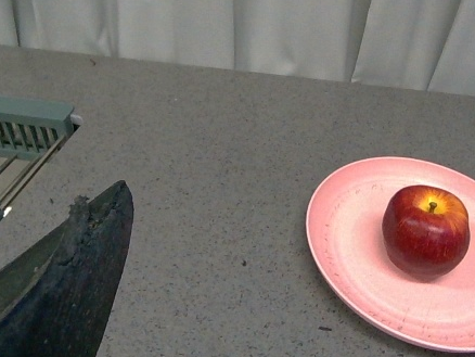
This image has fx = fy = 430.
Aiming the tool tip at the apple without moving forward requires 12.4 centimetres to the right and 20.3 centimetres down.
Aiming the tool tip at the plate at (465, 310) without moving forward requires 16.4 centimetres to the right and 27.2 centimetres down.
